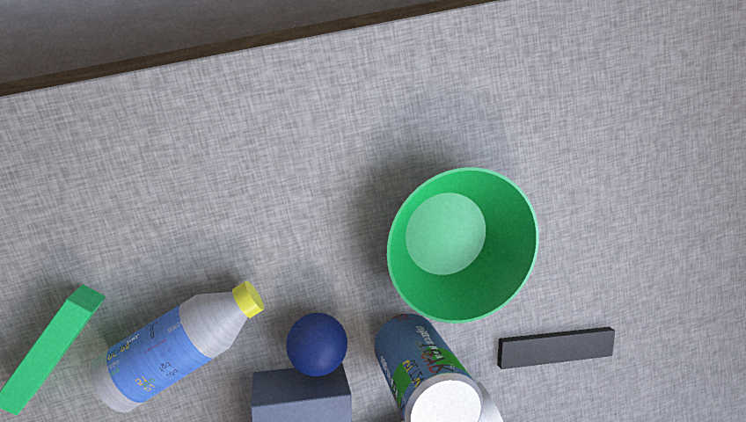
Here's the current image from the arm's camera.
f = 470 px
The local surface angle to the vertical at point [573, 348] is 90°.
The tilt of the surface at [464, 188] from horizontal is 59°.
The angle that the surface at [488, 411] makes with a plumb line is 57°.
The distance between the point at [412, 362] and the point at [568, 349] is 226 millimeters.
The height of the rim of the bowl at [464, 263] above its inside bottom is 48 millimeters.
